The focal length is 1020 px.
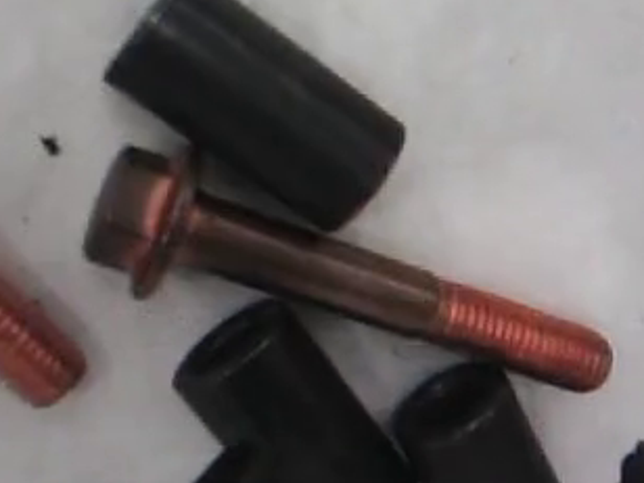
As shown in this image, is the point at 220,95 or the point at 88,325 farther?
the point at 88,325

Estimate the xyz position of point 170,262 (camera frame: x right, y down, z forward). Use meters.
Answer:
(-0.019, 0.003, 0.136)

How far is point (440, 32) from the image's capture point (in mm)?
140

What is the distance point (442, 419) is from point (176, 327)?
40 millimetres

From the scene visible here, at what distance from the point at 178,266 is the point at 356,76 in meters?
0.035

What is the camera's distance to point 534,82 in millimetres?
143

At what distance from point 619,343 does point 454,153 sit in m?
0.042

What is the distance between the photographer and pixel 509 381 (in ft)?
0.483

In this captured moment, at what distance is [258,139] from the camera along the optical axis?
129mm

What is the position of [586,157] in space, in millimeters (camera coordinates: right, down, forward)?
(39, -12, 148)

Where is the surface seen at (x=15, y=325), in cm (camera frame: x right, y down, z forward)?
(-4.0, 1.1, 14.3)

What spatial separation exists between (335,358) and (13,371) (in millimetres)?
44

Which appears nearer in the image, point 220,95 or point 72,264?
point 220,95

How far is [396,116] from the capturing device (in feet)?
0.471

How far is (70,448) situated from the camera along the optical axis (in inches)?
6.19

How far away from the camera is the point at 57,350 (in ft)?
0.480

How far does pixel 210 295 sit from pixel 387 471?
0.118ft

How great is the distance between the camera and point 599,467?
16.6 centimetres

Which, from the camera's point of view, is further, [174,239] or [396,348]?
[396,348]

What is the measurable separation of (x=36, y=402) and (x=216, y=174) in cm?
3.9

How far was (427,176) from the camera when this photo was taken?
0.482ft
